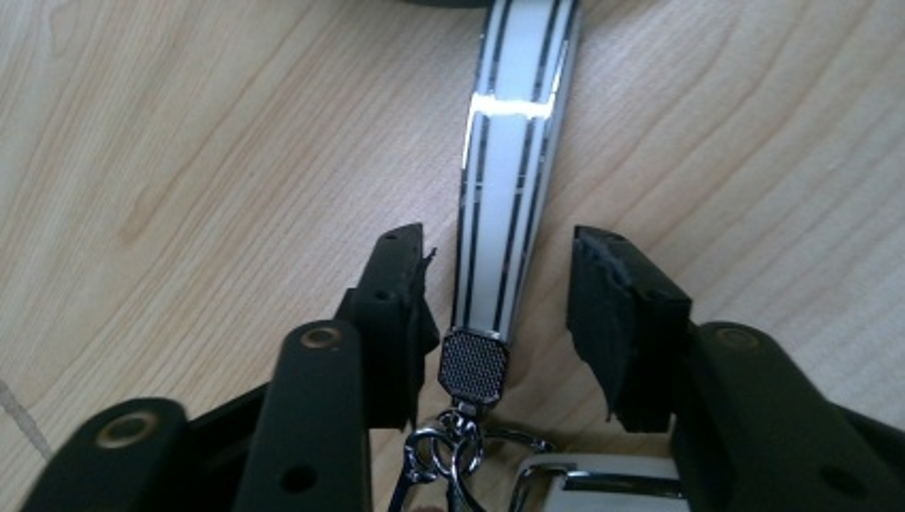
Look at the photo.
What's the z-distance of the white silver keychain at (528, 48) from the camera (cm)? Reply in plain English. Estimated at 8.6 cm.
